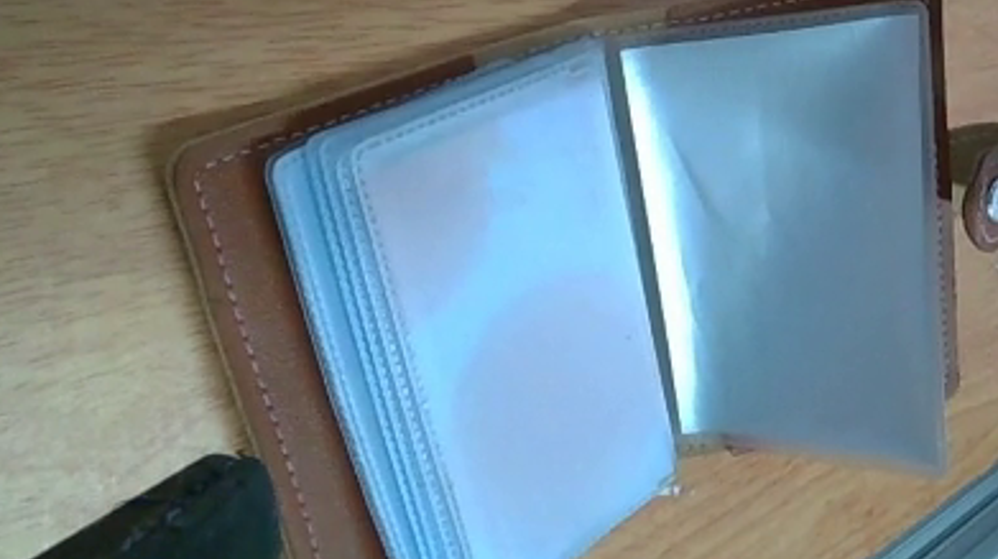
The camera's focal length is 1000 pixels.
(1) What distance is the card holder at (601, 322) from the camera at? A rough figure will do. Say it as you would aloud.
Solution: One hundred ninety-three millimetres
(2) sideways offset the card holder at (601, 322) vs gripper
A rough figure will do. Say it as you would aloud.
Solution: Left ten millimetres
